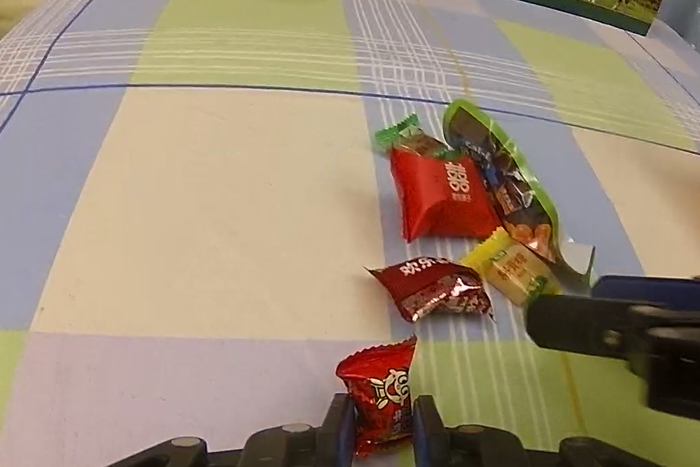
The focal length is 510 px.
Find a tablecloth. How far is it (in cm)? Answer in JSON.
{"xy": [195, 207], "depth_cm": 22.0}
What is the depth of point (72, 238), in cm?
19.5
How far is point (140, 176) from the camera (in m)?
0.225
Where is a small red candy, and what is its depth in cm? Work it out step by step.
Position in the image: (382, 407)
Edges: (373, 346), (399, 442)
Apparent size = √((399 - 373)² + (442 - 346)²) = 99 px
True size ≈ 3.2 cm
Depth = focal length × true size / apparent size = 510 × 3.2 / 99 = 16.5 cm
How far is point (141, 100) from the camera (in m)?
0.260
